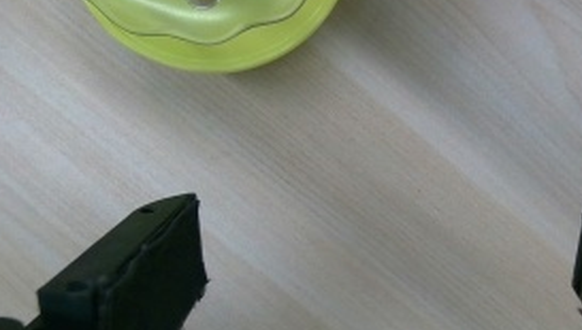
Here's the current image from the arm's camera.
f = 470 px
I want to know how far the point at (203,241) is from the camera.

It's roughly 18 cm from the lens.

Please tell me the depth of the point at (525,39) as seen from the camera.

The camera is 18 cm from the point at (525,39).

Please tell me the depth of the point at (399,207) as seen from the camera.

Depth: 18 cm.

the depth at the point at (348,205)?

It's 18 cm away.

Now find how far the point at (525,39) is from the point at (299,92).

About 9 cm apart.

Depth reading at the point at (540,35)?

17 cm.

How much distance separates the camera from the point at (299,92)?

18 cm, roughly.

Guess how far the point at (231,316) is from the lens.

Looks like 18 cm.

